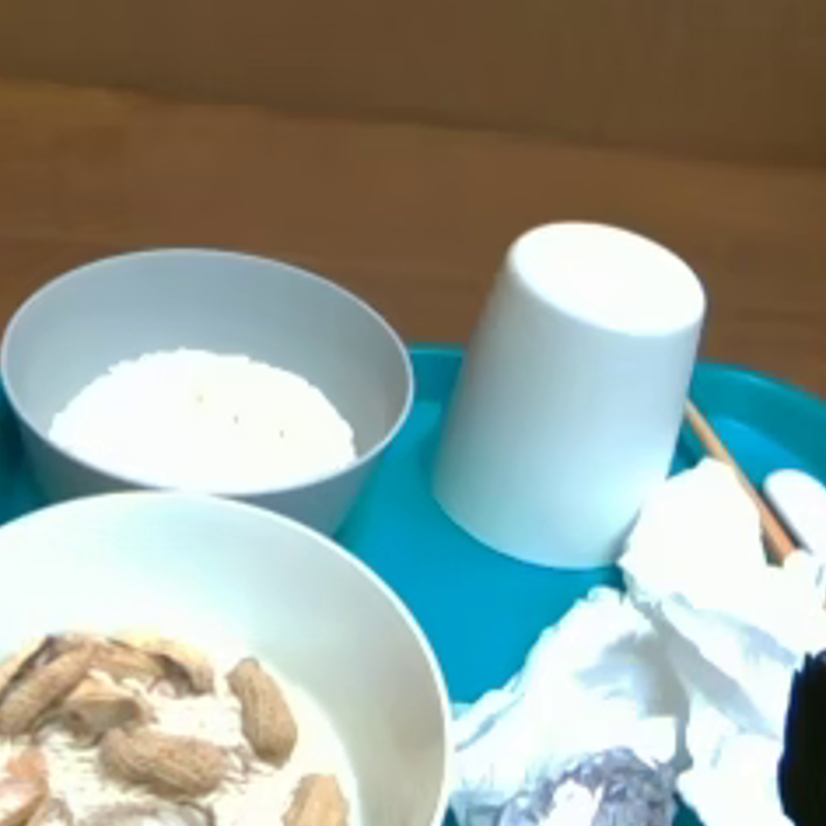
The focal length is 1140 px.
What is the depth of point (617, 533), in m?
0.335
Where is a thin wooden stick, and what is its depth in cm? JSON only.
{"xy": [708, 439], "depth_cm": 37.3}
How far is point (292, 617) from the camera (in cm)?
27.7
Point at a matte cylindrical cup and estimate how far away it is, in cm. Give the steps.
Pixel: (568, 404)
Endpoints: (519, 558), (627, 232)
Size in the image = √((627 - 519)² + (558 - 232)²) = 343 px
Physical size ≈ 10.1 cm
Distance = focal length · physical size / size in the image = 1140 · 10.1 / 343 = 33.6 cm
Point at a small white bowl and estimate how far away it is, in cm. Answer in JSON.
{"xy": [201, 568], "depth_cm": 28.2}
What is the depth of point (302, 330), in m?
0.372
